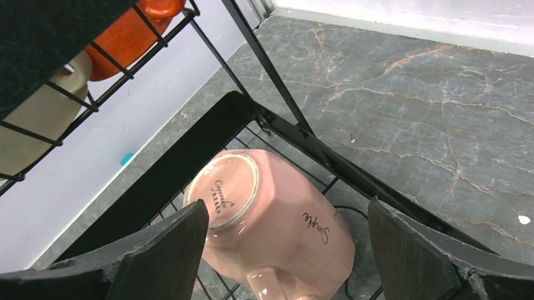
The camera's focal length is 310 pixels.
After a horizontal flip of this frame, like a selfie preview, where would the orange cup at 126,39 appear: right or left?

right

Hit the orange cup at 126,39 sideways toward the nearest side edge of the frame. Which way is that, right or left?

left

